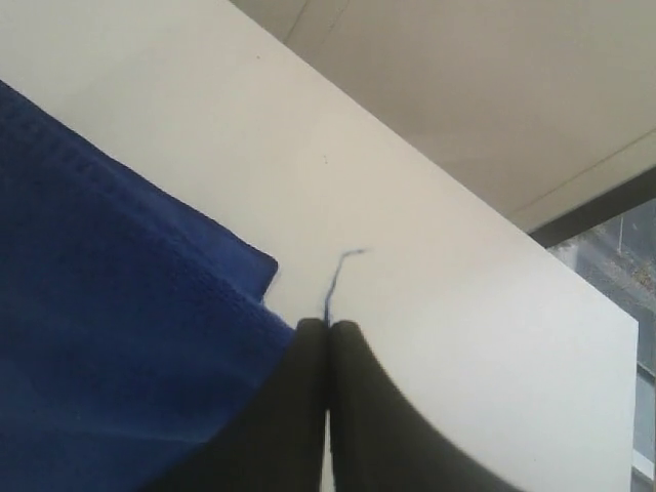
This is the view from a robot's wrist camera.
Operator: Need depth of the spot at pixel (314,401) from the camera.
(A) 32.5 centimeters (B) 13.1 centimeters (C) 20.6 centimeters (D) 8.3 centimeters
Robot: (D)
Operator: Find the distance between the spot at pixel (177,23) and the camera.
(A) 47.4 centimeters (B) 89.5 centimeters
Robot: (A)
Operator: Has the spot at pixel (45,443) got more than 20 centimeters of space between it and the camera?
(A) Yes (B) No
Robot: (A)
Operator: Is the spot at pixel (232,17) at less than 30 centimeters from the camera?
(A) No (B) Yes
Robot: (A)
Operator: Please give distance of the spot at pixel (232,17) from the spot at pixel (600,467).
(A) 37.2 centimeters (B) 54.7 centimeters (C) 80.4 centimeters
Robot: (B)
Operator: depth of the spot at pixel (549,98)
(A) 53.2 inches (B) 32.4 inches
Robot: (B)
